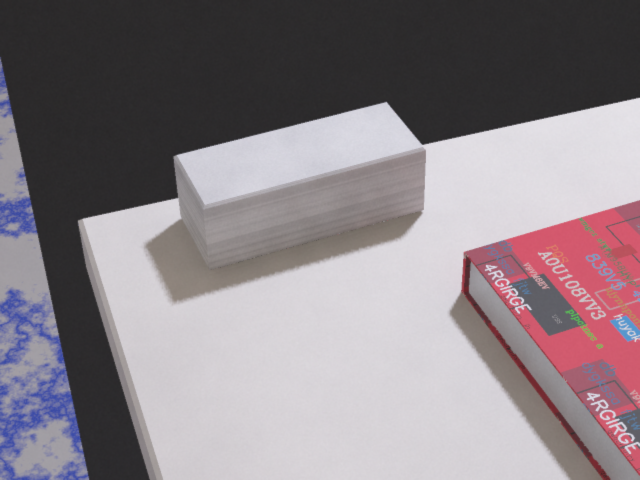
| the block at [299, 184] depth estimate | 20.0 inches |
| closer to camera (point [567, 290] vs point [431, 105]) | point [567, 290] |
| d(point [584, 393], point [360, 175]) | 5.4 inches |
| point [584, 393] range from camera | 17.1 inches |
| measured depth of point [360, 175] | 20.4 inches |
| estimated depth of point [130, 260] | 20.7 inches |
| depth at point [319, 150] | 20.6 inches |
